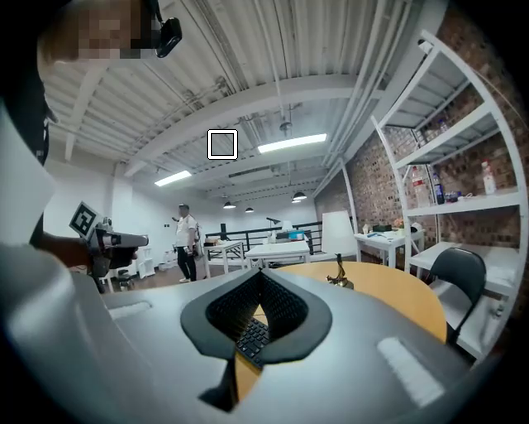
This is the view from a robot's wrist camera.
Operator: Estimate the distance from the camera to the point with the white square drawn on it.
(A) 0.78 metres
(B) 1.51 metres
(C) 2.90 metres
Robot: C
